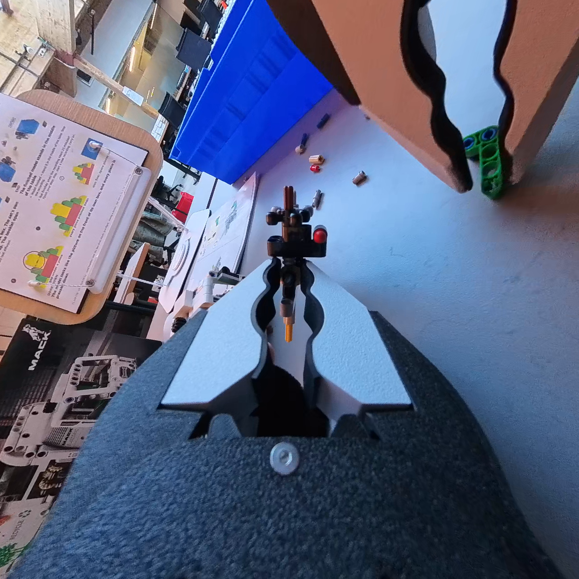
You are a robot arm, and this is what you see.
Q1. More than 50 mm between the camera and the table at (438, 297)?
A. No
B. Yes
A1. B

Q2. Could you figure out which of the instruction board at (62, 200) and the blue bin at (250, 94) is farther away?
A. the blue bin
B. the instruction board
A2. B

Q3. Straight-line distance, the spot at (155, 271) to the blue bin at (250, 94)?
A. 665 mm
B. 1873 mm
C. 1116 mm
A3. B

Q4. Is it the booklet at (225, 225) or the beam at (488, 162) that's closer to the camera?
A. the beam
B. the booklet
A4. A

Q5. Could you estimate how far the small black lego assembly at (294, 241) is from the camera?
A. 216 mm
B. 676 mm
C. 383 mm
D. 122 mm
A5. D

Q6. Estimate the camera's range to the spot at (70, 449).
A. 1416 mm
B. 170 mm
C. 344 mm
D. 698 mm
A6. C

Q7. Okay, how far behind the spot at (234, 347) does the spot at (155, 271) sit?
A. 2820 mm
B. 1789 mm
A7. B

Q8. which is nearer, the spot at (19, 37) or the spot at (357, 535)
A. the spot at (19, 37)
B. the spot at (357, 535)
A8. B

